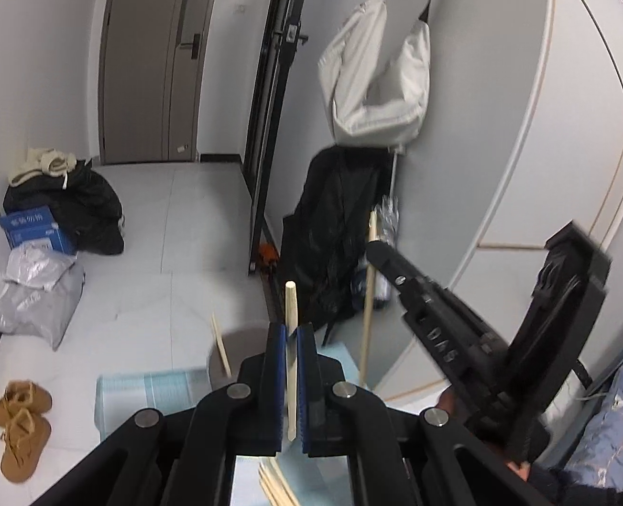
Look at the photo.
distance from the grey utensil holder at (x=241, y=342) to the door at (x=156, y=49)?
[A] 458.2 centimetres
[B] 236.9 centimetres
[C] 886.2 centimetres
B
What's the range from the camera to the white bag at (x=378, y=83)?
[A] 47.5 centimetres
[B] 19.6 centimetres
[C] 12.6 centimetres
[D] 30.5 centimetres
A
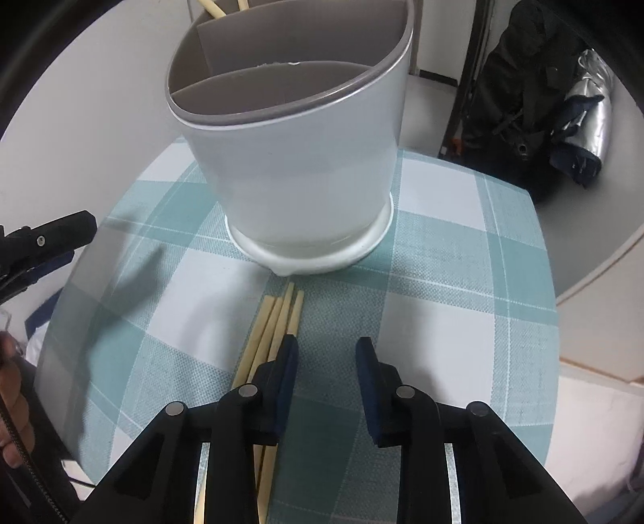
distance from the utensil holder at (x=306, y=177) to pixel (x=457, y=339)?
[A] 11.9 centimetres
[B] 2.9 centimetres
[C] 4.7 centimetres
[D] 7.5 centimetres
A
What's the range from the camera to pixel (x=379, y=129)?
[A] 3.3 centimetres
[B] 5.1 centimetres
[C] 7.9 centimetres
C
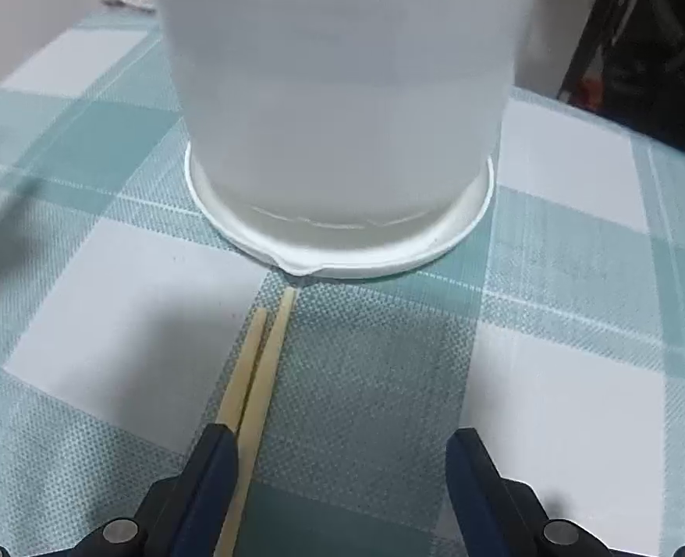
distance from the teal-and-white checked tablecloth at (x=569, y=366) to the white cylindrical utensil holder at (x=342, y=85)?
[A] 19.4 centimetres
[B] 6.6 centimetres
[C] 11.3 centimetres
C
What's the range from the camera to pixel (x=478, y=18)?
[A] 19.1 centimetres
[B] 12.9 centimetres
[C] 8.7 centimetres
C
